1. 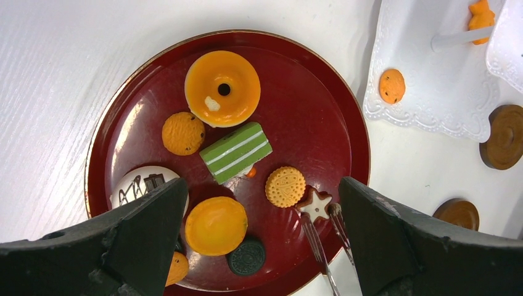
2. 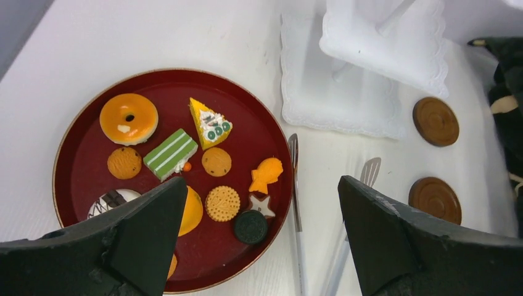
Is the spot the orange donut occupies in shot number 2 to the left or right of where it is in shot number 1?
left
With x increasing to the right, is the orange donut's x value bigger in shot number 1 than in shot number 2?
yes
